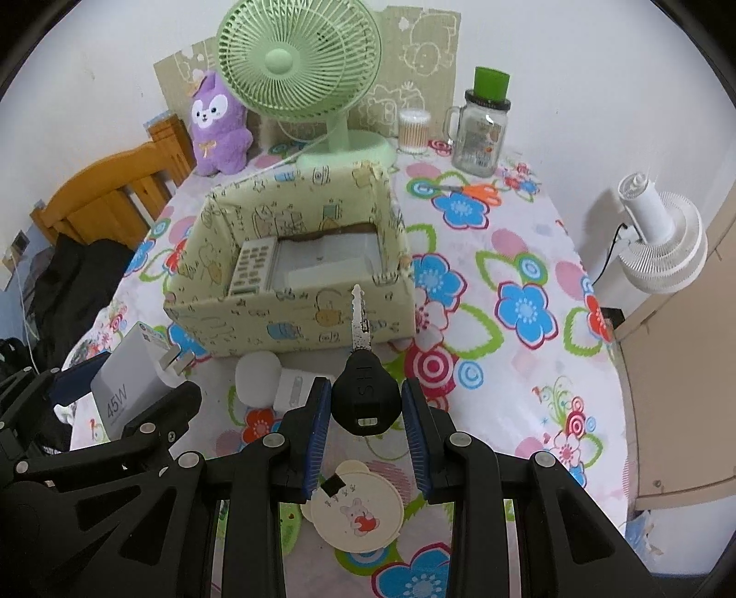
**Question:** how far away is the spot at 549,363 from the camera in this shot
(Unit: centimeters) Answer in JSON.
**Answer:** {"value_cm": 24.7}

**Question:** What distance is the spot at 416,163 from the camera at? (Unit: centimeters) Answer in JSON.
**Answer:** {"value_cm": 42.8}

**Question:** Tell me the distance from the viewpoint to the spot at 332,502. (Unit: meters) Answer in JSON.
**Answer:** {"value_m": 0.191}

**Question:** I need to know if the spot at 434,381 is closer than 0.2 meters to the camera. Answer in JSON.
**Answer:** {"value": false}

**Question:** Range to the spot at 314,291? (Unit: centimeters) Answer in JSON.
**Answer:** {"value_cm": 18.3}

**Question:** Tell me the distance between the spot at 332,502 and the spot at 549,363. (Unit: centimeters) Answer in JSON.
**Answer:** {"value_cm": 24.6}

